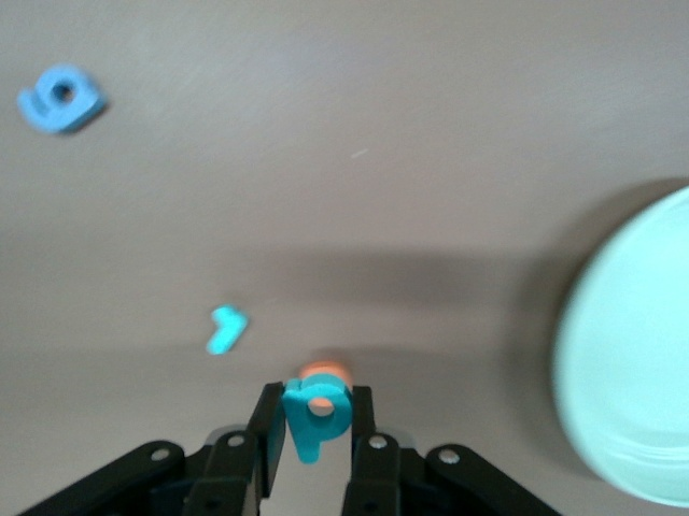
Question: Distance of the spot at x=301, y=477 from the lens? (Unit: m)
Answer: 0.255 meters

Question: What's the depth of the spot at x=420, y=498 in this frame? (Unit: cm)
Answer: 10.6 centimeters

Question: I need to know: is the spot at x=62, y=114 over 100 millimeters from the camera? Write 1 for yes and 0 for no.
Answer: 1

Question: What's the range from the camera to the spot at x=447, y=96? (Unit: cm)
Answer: 21.5 centimeters

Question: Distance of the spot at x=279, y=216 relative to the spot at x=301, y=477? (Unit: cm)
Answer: 16.1 centimeters

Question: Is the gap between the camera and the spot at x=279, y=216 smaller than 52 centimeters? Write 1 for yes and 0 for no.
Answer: 1

